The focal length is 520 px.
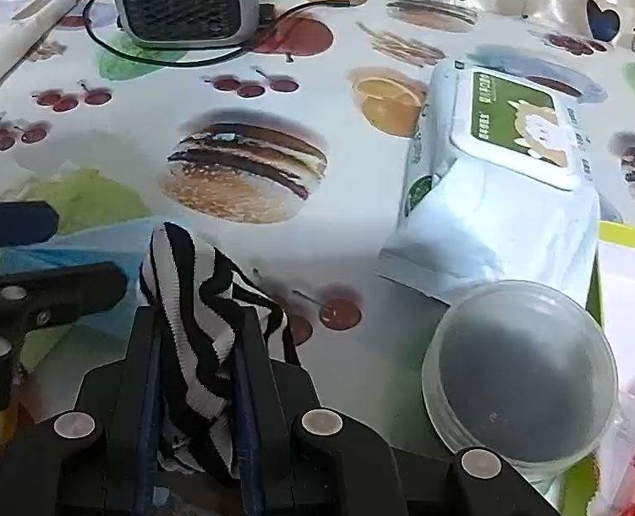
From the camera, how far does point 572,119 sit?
25.1cm

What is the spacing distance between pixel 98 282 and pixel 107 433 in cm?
9.6

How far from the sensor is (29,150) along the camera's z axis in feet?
0.987

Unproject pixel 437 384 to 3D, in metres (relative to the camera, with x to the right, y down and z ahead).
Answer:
(0.038, 0.038, 0.153)

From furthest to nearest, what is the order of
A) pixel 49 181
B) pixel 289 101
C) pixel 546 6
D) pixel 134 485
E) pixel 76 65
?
pixel 546 6, pixel 76 65, pixel 289 101, pixel 49 181, pixel 134 485

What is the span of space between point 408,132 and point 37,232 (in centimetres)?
23.4

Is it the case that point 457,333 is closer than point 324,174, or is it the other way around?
point 457,333

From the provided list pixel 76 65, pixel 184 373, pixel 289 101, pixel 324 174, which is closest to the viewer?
pixel 184 373

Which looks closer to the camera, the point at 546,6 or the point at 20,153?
the point at 20,153

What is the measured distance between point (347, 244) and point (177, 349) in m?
0.166

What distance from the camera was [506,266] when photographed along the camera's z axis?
20.5 cm

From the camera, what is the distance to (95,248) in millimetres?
182

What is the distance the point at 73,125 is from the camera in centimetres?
32.0

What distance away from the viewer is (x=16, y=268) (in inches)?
7.46

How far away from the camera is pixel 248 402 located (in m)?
0.090

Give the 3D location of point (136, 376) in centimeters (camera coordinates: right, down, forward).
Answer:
(-3.2, 2.2, 8.9)

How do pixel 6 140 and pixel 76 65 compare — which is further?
pixel 76 65

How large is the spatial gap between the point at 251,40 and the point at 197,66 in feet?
0.198

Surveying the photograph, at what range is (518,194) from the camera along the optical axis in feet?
0.666

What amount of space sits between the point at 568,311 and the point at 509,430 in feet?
0.162

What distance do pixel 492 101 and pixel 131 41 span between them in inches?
12.65

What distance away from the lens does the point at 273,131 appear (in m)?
0.322

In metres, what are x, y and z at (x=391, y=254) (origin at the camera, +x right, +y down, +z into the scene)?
(0.031, -0.001, 0.218)
